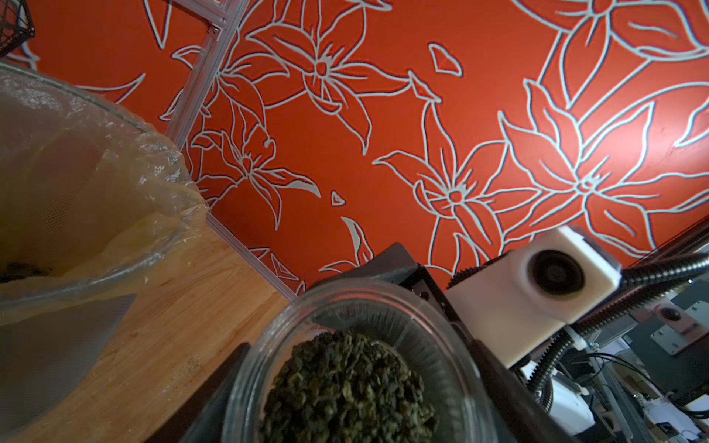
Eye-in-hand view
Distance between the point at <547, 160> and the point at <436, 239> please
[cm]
26.8

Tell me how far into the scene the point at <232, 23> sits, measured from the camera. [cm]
57.4

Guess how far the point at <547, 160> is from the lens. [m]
0.503

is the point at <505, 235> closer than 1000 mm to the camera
Yes

